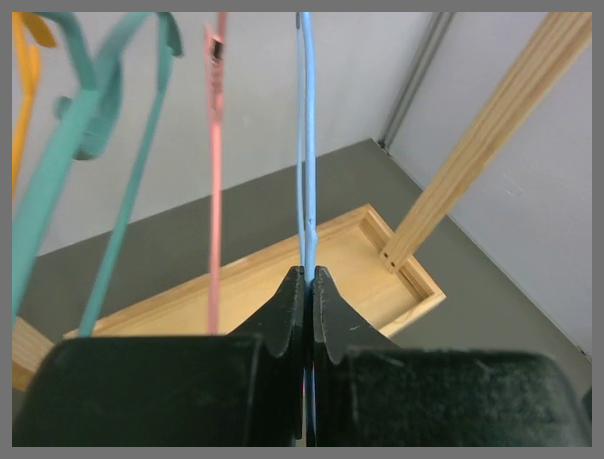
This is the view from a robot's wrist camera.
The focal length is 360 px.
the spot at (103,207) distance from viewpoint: 60.4 cm
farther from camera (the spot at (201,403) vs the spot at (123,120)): the spot at (123,120)
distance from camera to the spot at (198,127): 59.3 cm
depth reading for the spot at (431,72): 78.7 cm
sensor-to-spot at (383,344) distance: 7.6 cm
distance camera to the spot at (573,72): 57.7 cm
